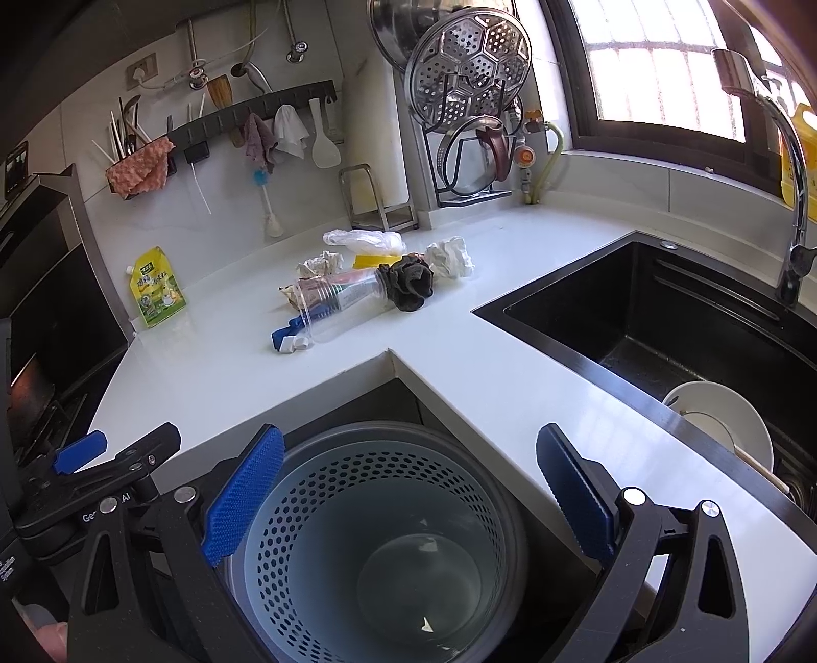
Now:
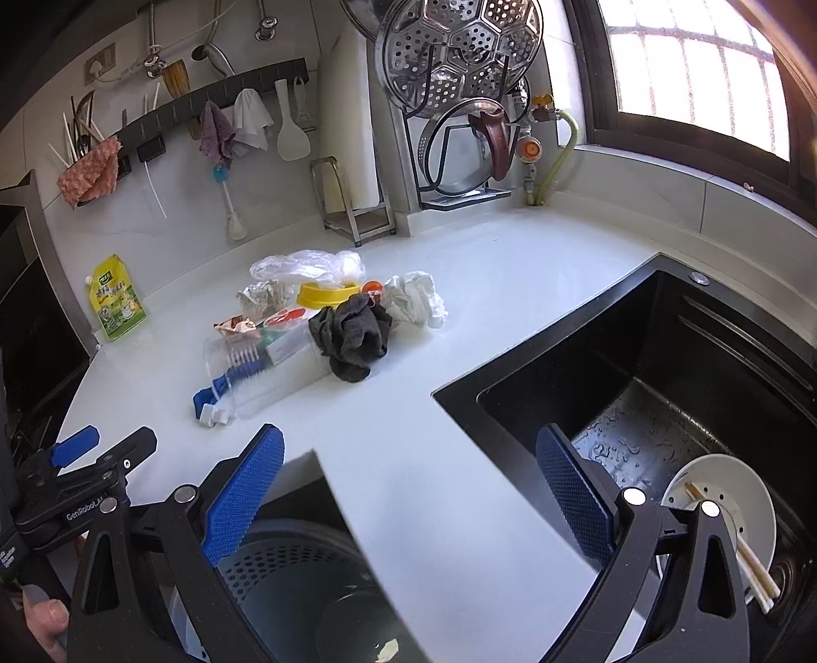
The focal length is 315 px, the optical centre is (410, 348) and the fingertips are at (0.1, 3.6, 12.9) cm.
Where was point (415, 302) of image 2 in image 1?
[451, 259]
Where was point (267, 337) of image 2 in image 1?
[335, 288]
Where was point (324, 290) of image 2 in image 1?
[378, 255]
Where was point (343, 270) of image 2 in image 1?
[391, 243]
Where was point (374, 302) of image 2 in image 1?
[420, 260]
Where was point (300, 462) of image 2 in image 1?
[377, 361]
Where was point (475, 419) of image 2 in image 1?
[508, 323]
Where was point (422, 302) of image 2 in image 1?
[456, 258]
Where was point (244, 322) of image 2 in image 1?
[315, 277]
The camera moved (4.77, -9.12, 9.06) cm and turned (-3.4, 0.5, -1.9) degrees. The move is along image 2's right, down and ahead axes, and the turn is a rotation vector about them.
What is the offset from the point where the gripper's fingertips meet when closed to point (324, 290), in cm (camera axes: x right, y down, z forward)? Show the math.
Match in image 1: (378, 255)
Lens distortion: small
Without the rotation = (378, 255) rotated by (3.4, -0.5, 1.9) degrees = (378, 233)
Disparity in y = 233 - 290 = -57 px
Pixels from centre = 233 - 348 = -115 px
Depth = (focal length · move down - pixels from centre · move ahead) / disparity = (315 · (-9.12) - (-115) · 9.06) / (-57) = (-2872.8 - (-1041.9)) / (-57) = -1830.9 / (-57) = 32.1 cm
Right of the camera ≈ -9.1 cm
Down from the camera ≈ -6.1 cm
Offset = (right, down, depth) - fingertips = (-9.1, -6.1, 32.1) - (0.1, 3.6, 12.9) = (-9.2, -9.7, 19.2) cm
Would the fingertips close on that exact spot? no
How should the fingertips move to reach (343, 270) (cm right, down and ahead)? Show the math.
Match in image 1: (391, 243)
Lens distortion: small
Without the rotation = (391, 243) rotated by (3.4, -0.5, 1.9) degrees = (392, 221)
Disparity in x = 392 - 343 = 49 px
Pixels from centre = 392 - 410 = -18 px
Depth = (focal length · move right - pixels from centre · move ahead) / disparity = (315 · 4.77 - (-18) · 9.06) / 49 = (1502.55 - (-163.08)) / 49 = 1665.63 / 49 = 34.0 cm
Right of the camera ≈ -7.4 cm
Down from the camera ≈ -8.7 cm
Offset = (right, down, depth) - fingertips = (-7.4, -8.7, 34.0) - (0.1, 3.6, 12.9) = (-7.5, -12.3, 21.1) cm
Would the fingertips close on that exact spot? no
